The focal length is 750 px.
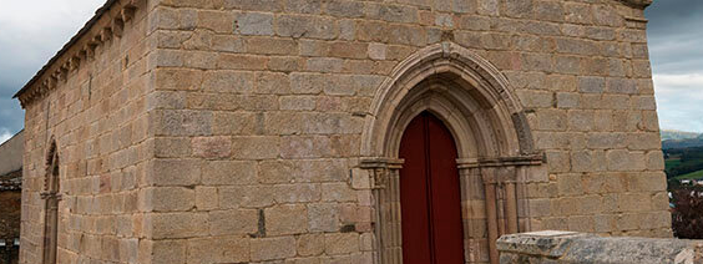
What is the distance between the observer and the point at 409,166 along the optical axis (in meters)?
9.39

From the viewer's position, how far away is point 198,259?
761cm

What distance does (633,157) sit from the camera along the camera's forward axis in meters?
10.4

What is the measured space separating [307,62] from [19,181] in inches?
662

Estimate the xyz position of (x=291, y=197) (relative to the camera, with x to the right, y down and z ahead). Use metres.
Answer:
(-0.66, 0.69, 8.09)

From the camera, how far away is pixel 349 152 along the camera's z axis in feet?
27.8

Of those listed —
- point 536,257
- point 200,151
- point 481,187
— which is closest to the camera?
point 536,257

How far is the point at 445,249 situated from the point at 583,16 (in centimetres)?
379

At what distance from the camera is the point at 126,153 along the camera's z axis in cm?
863

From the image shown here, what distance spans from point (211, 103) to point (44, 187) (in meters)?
8.04

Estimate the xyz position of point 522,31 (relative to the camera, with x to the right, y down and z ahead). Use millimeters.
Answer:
(2221, -1316, 9837)

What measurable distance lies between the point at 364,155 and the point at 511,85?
2.32 metres

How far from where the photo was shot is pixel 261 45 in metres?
8.12

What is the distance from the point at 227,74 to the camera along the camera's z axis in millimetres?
7911

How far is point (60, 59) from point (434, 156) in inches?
282

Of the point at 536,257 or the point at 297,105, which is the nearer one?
the point at 536,257

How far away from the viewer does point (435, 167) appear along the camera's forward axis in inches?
379

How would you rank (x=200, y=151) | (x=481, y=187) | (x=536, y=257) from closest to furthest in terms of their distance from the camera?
(x=536, y=257)
(x=200, y=151)
(x=481, y=187)

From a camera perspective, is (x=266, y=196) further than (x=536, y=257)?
Yes

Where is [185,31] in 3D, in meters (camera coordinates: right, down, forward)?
(-1.75, -1.05, 7.73)

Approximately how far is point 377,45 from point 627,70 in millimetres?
4042

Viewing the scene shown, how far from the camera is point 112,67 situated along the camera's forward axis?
963cm
